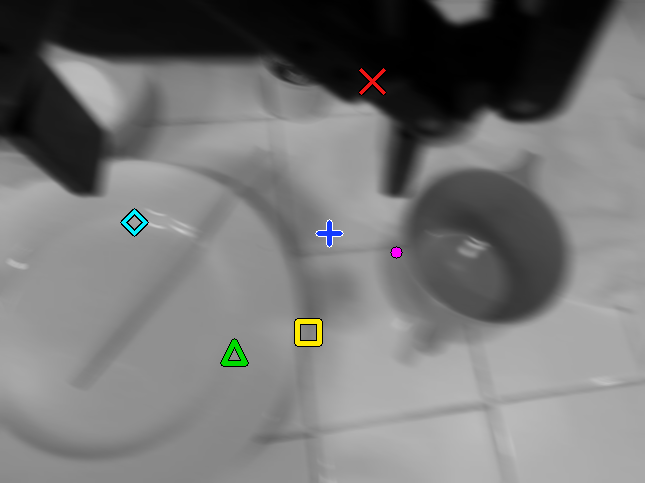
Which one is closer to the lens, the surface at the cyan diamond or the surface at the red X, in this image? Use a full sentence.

Looking at the surface at the cyan diamond and the surface at the red X, the camera sits closer to the surface at the red X.

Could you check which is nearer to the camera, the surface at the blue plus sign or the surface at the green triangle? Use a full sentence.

The surface at the blue plus sign and the surface at the green triangle differ in depth, and the closer of them is the surface at the green triangle.

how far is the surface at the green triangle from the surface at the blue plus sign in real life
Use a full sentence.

The surface at the blue plus sign and the surface at the green triangle sit about 102 mm from each other.

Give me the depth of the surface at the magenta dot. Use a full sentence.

The surface at the magenta dot has a depth from the camera of 356 mm.

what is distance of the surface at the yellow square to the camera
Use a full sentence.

The surface at the yellow square is at a depth of 328 mm.

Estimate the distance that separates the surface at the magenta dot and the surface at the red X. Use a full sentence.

The surface at the red X lies at a distance from the surface at the magenta dot of about 269 mm.

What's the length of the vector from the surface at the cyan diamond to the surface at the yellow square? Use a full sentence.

distance from the surface at the cyan diamond to the surface at the yellow square is roughly 130 mm

